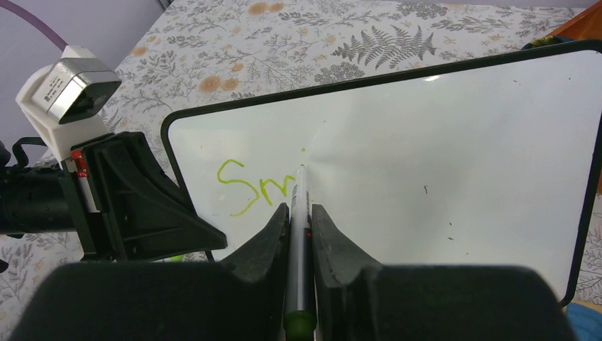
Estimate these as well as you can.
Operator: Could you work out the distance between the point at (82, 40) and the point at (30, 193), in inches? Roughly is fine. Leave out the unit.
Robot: 20
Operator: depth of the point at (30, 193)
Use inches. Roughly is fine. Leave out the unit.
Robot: 9
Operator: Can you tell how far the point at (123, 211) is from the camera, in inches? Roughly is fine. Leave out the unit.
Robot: 10
